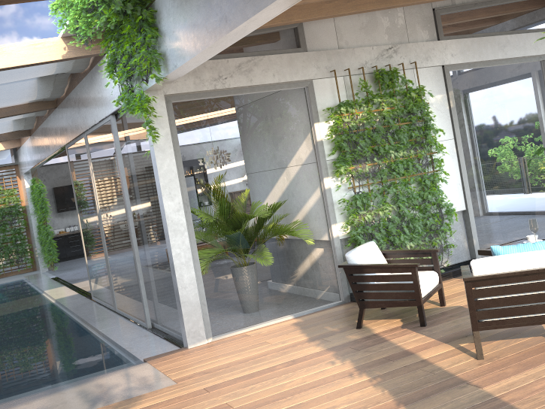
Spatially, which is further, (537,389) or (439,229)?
(439,229)

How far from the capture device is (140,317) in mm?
8759

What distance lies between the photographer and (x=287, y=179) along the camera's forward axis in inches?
300

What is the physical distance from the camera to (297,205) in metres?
7.66

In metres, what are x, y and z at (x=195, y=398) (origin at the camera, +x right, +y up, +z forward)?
(-0.61, -1.54, 5.36)

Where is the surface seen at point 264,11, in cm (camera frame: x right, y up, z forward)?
(-5, 125, 427)

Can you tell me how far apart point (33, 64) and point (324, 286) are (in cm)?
424

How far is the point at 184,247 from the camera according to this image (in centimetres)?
701

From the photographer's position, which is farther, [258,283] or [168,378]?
[258,283]

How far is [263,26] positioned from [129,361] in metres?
3.86

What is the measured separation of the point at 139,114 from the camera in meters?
6.35

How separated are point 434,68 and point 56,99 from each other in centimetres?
674

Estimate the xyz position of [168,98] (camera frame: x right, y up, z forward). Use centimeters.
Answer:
(-109, 111, 699)

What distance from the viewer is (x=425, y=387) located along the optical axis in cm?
474

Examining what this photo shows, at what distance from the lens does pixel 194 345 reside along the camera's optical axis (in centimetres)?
703

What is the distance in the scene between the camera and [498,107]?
9.06m

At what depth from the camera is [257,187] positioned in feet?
24.5

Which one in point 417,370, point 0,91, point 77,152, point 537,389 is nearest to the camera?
point 537,389

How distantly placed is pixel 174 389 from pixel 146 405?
34 cm

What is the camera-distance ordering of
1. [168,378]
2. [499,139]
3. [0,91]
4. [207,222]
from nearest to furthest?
[168,378]
[207,222]
[499,139]
[0,91]

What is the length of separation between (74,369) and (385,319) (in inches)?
134

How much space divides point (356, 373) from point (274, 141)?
3.11 m

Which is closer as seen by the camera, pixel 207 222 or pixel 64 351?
pixel 207 222
